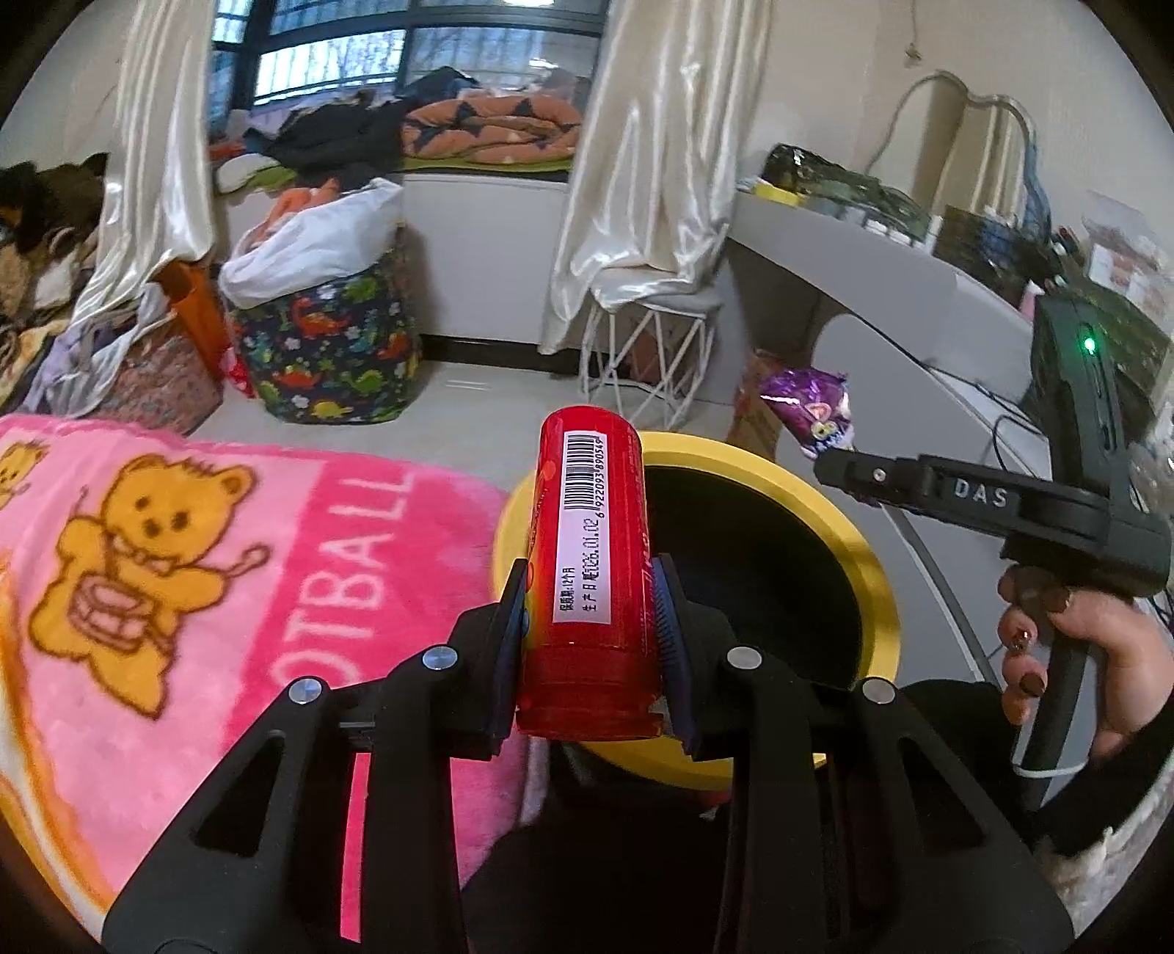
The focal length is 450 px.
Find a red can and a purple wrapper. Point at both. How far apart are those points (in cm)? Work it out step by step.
Red can: pixel (588, 664), depth ≈ 8.5 cm
Purple wrapper: pixel (808, 398), depth ≈ 19.9 cm
Difference across the image ≈ 12.9 cm
Depth difference = 19.9 - 8.5 = 11.4 cm
Distance = sqrt(difference across the image^2 + depth difference^2) = sqrt(12.9^2 + 11.4^2) = 17.2 cm
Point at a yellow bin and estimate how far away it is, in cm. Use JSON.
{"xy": [760, 548], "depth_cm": 36.1}
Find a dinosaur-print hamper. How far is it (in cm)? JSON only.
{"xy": [332, 352], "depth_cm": 93.2}
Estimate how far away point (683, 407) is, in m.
1.26
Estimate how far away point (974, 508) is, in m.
0.11
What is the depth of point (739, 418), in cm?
124.1
